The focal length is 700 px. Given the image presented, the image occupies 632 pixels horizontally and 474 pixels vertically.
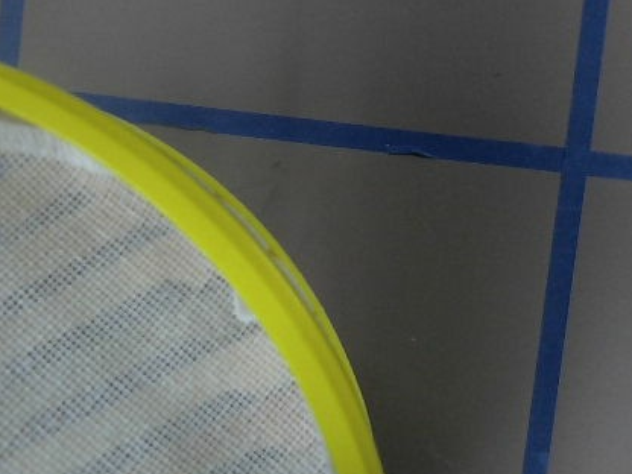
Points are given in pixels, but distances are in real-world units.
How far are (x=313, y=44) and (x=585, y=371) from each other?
174mm

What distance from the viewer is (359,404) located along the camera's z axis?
0.441 feet

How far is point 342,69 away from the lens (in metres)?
0.288

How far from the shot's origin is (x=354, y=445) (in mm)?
129

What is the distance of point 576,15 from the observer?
284mm

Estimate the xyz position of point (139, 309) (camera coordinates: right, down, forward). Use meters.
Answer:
(-0.043, 0.018, 0.171)

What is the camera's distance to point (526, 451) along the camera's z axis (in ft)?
0.937

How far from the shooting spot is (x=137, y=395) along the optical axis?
0.571ft

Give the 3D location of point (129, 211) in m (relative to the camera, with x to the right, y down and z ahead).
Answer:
(-0.043, -0.006, 0.165)

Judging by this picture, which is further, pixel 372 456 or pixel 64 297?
pixel 64 297

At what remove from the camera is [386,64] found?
28.7 centimetres

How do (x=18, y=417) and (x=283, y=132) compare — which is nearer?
(x=18, y=417)

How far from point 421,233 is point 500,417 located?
0.272 feet

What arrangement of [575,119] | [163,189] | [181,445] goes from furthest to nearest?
[575,119]
[181,445]
[163,189]

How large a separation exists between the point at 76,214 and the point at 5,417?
0.057m

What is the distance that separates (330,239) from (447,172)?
0.179 feet

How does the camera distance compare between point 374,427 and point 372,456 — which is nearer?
point 372,456

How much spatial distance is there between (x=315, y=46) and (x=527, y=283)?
0.129 meters

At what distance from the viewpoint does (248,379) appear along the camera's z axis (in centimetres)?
16.5

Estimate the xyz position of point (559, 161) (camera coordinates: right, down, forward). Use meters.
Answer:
(0.099, -0.030, 0.285)

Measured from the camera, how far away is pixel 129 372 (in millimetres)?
174

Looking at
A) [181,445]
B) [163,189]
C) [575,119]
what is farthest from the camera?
[575,119]

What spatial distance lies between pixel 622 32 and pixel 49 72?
232 mm
